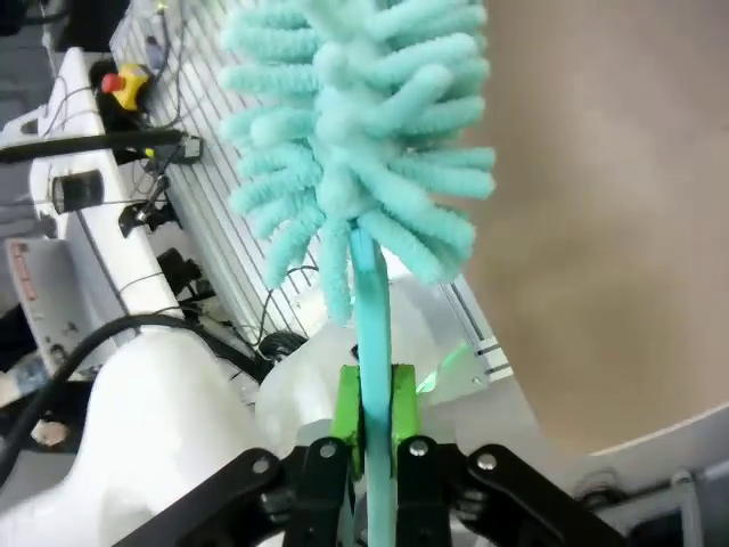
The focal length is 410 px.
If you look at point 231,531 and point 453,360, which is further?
point 453,360

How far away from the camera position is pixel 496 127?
31.1 centimetres

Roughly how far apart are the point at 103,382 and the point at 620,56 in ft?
1.506

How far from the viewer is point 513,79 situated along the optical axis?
11.46 inches

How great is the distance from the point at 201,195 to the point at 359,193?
70.3cm

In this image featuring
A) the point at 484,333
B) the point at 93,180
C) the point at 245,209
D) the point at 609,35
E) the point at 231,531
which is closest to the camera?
the point at 231,531

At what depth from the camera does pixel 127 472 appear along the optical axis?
0.234 m

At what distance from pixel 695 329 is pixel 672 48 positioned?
0.228 meters

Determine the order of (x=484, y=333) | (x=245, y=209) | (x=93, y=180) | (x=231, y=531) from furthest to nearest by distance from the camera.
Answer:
1. (x=93, y=180)
2. (x=484, y=333)
3. (x=245, y=209)
4. (x=231, y=531)

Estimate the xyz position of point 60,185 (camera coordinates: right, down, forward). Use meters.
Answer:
(-0.605, -0.191, 0.652)

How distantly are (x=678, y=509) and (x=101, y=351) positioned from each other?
5.678 ft

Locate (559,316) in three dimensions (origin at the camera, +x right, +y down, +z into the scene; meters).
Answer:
(0.168, 0.031, 0.326)

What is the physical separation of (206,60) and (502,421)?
132.0 cm

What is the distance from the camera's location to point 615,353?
307 mm

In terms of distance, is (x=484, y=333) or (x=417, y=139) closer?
(x=417, y=139)

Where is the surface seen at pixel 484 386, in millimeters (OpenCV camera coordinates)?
(163, 143, 529)

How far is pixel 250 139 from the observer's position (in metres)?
0.101

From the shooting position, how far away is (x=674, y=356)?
278 millimetres

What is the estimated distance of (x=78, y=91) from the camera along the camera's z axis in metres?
0.702

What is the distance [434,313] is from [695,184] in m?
0.355

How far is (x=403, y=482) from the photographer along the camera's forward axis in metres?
0.090

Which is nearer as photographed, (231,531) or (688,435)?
(231,531)

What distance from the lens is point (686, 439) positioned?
960 mm
